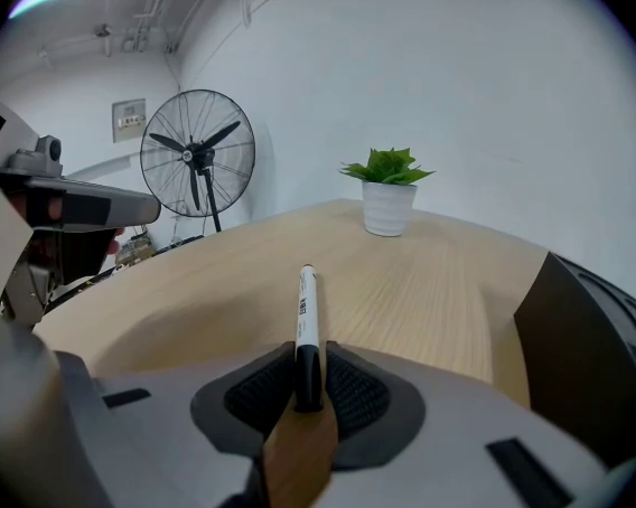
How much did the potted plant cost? The photo can't show what the potted plant cost.
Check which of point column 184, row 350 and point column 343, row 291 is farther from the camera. point column 343, row 291
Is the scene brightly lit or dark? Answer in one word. Bright
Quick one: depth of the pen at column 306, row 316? 0.126 metres
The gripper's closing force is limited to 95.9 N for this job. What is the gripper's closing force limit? 95.9 N
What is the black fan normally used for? It is normally used to move air and keep people or a room cool.
